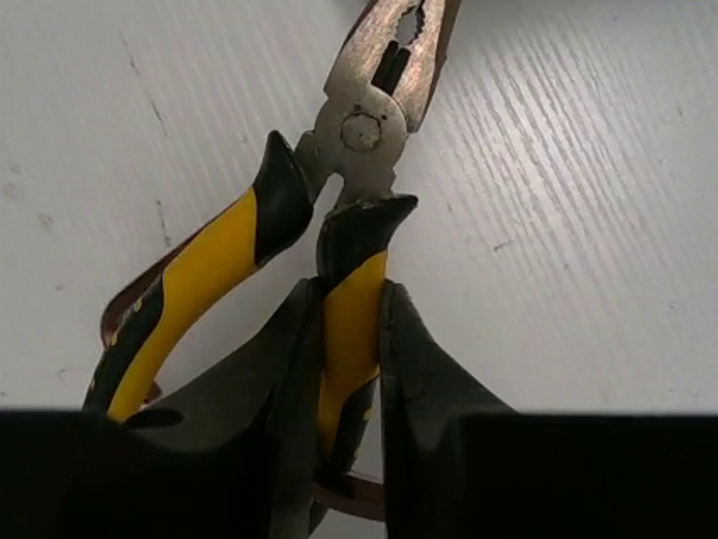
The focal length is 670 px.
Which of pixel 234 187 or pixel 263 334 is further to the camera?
pixel 234 187

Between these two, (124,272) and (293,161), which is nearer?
(293,161)

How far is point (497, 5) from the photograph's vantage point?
201 mm

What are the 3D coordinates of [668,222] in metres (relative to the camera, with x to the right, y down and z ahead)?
(0.097, -0.015, 0.203)

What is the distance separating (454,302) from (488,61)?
7.7 centimetres

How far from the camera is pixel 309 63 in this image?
208mm

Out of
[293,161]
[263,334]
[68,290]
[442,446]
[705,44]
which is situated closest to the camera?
[442,446]

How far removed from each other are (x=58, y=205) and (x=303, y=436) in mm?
156

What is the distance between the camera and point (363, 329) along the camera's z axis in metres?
0.138

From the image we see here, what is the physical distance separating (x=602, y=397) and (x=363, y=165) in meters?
0.124

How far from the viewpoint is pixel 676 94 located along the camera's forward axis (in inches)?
7.83

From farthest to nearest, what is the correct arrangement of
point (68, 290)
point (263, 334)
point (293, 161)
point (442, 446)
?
point (68, 290), point (293, 161), point (263, 334), point (442, 446)

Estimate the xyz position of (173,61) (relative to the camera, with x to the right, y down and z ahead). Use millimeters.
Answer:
(-60, -67, 212)

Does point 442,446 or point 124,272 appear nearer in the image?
point 442,446

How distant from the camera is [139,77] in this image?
0.214 m

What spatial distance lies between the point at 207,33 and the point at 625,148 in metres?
0.138

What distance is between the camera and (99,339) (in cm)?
22.4

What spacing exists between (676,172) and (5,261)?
8.66 inches

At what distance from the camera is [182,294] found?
143 mm

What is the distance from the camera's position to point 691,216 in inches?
7.97

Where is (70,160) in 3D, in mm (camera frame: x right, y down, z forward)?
(-95, -36, 219)

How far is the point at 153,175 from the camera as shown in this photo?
217 millimetres

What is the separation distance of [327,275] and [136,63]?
12.1 cm
